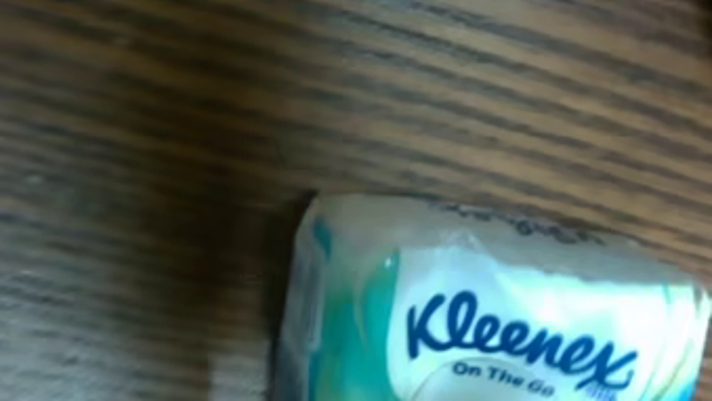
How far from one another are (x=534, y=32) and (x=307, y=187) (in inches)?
1.50

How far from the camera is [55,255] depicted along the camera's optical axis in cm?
9.3

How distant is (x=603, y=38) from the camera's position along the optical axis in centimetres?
9.9

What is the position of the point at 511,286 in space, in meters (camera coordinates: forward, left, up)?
(0.079, -0.018, -0.010)

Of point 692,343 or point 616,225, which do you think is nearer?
point 692,343

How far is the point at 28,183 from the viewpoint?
0.090 metres

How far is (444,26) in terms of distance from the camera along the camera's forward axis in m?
0.094

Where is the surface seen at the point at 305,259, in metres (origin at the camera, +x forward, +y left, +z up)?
(0.090, 0.007, -0.008)

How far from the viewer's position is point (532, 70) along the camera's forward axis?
98mm

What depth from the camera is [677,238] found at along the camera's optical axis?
110 mm

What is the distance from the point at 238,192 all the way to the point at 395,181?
0.074 feet

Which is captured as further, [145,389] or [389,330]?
[145,389]

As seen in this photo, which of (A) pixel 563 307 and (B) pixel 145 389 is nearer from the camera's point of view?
(A) pixel 563 307

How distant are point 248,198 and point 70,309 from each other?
0.030 meters

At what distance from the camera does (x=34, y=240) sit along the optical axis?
0.092 m

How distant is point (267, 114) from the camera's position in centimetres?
9.3

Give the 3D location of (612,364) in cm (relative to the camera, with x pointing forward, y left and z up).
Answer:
(8.3, -3.1, -2.0)

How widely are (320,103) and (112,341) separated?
4.6 centimetres

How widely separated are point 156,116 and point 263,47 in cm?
1.7

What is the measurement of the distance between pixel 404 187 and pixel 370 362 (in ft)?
0.095

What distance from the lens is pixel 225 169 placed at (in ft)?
0.309
